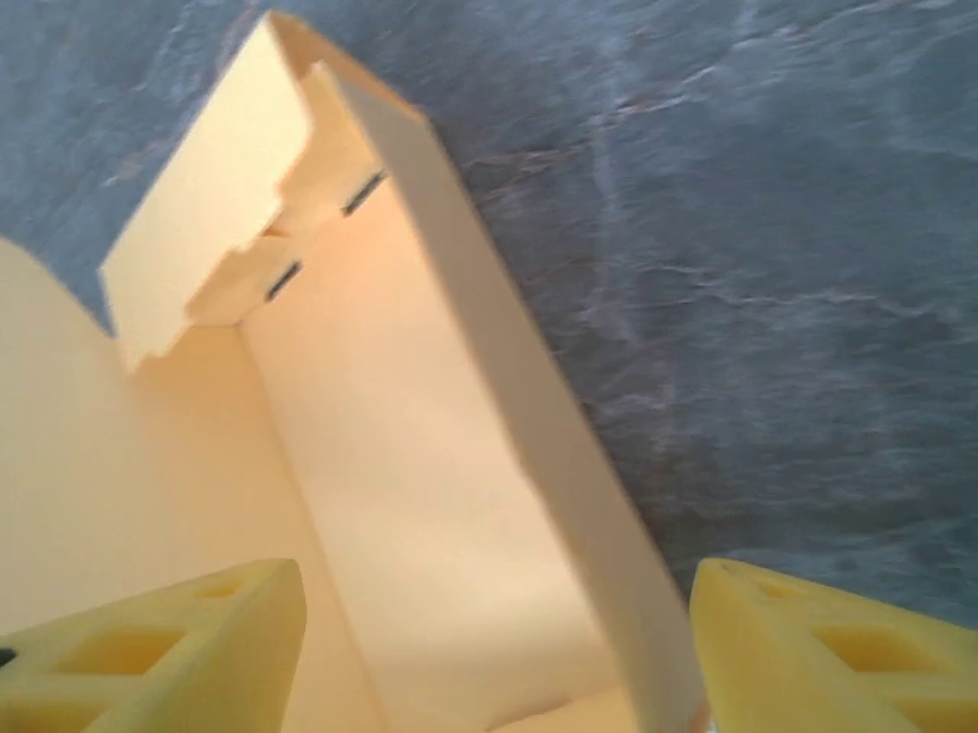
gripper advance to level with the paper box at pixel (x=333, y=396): 9 centimeters
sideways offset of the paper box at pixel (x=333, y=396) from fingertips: 5 centimeters to the left
